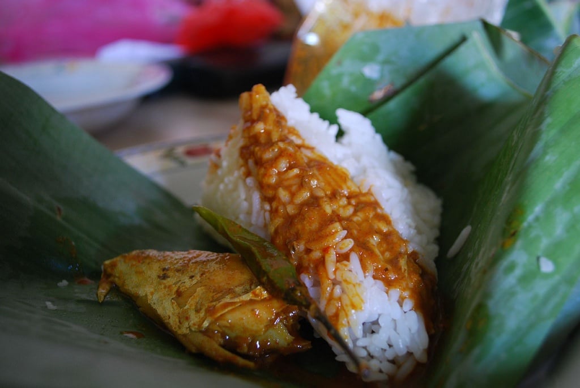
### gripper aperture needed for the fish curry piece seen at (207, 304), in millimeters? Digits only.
32

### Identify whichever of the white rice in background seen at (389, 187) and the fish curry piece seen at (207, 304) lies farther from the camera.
white rice in background

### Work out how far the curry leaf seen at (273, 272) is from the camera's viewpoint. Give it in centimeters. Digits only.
20.0

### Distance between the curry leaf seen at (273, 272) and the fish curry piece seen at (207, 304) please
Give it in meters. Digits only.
0.024

